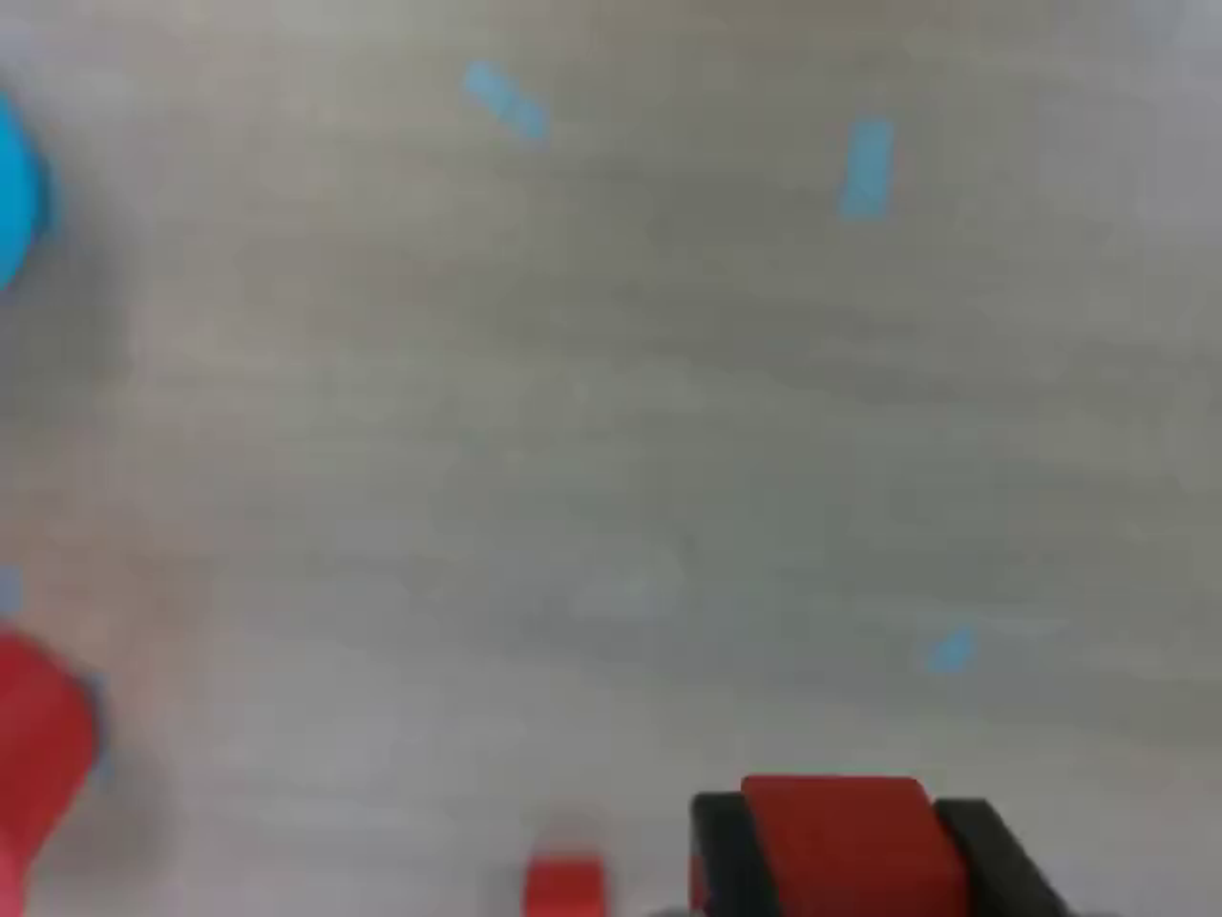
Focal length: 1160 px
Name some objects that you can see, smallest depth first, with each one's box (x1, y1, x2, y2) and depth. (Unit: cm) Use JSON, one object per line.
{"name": "blue tape piece", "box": [464, 61, 519, 120], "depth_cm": 29.2}
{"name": "blue tape piece", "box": [510, 97, 550, 141], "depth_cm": 29.5}
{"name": "blue tape piece", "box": [838, 118, 894, 220], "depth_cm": 29.9}
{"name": "blue tape piece", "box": [926, 627, 976, 674], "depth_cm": 35.6}
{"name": "blue tape piece", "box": [78, 672, 113, 779], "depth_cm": 37.0}

